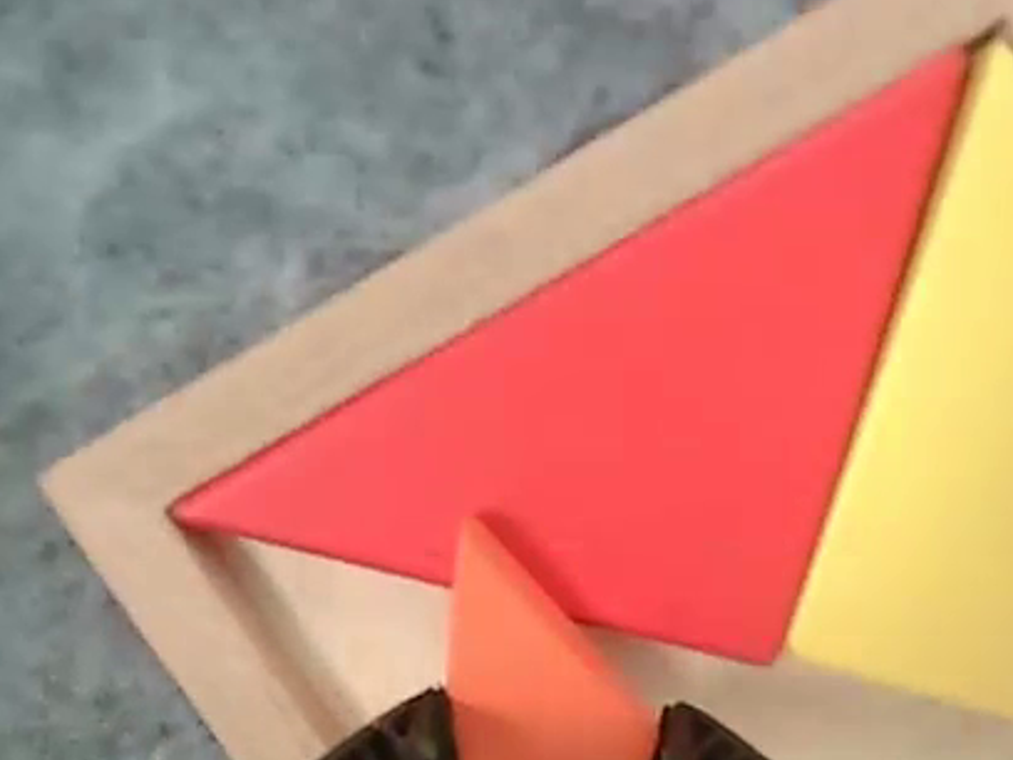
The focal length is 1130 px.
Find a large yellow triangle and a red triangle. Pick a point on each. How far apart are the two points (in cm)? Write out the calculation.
Large yellow triangle: at (1011, 567), depth ≈ 13.7 cm
Red triangle: at (646, 420), depth ≈ 12.9 cm
Gap across the image ≈ 4.8 cm
Depth gap = 13.7 - 12.9 = 0.8 cm
Distance = sqrt(gap across the image^2 + depth gap^2) = sqrt(4.8^2 + 0.8^2) = 4.9 cm
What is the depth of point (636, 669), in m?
0.142
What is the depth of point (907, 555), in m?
0.135
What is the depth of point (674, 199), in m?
0.124
